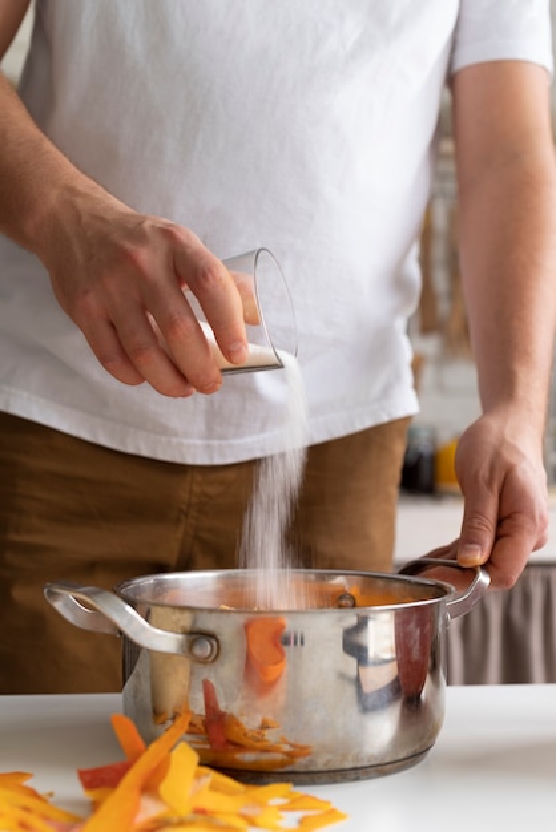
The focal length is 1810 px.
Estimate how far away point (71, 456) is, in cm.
161.1
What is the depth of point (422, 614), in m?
1.122
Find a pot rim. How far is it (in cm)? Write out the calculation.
Position in the image: (252, 573)
Edge pixels: (113, 589), (454, 592)
Apparent size = √((454 − 113)² + (592 − 589)²) = 341 px
Physical size ≈ 22.5 cm
Distance from the camera = focal length × physical size / apparent size = 1810 × 22.5 / 341 = 119.4 cm
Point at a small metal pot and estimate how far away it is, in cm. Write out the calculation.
Position in the image: (283, 666)
Edge pixels: (48, 598), (443, 682)
Apparent size = √((443 − 48)² + (682 − 598)²) = 404 px
Physical size ≈ 24.4 cm
Distance from the camera = focal length × physical size / apparent size = 1810 × 24.4 / 404 = 109.3 cm
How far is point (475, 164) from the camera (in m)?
1.744
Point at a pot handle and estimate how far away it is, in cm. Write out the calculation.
Position in the image: (124, 621)
Edge pixels: (44, 590), (216, 657)
Apparent size = √((216 − 44)² + (657 − 590)²) = 185 px
Physical size ≈ 11.0 cm
Distance from the camera = focal length × physical size / apparent size = 1810 × 11.0 / 185 = 107.6 cm
